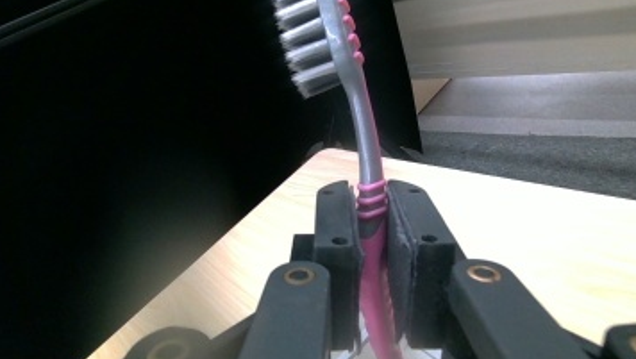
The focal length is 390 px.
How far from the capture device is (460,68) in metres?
1.52

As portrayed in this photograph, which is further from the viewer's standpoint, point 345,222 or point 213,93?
point 213,93

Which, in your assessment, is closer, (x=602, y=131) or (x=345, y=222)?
(x=345, y=222)

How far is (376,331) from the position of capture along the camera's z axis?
0.11 meters

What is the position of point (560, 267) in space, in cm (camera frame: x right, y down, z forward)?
(20.8, 7.5, 32.1)

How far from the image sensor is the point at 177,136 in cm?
118.6

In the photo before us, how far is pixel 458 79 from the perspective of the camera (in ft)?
6.80

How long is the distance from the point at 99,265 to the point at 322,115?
0.90 meters

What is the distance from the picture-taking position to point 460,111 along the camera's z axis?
6.017 feet

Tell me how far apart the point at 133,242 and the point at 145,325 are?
2.467 ft

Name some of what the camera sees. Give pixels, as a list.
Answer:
- toothbrush (359, 118)

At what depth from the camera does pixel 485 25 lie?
4.421 ft

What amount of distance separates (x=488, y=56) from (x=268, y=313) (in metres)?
1.57

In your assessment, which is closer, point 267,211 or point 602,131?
point 267,211

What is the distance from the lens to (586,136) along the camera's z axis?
136.2 cm

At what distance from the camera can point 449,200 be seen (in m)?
0.44

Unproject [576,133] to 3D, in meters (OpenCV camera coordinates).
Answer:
(0.958, -0.172, 1.398)

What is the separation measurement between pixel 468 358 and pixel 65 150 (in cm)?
116.7
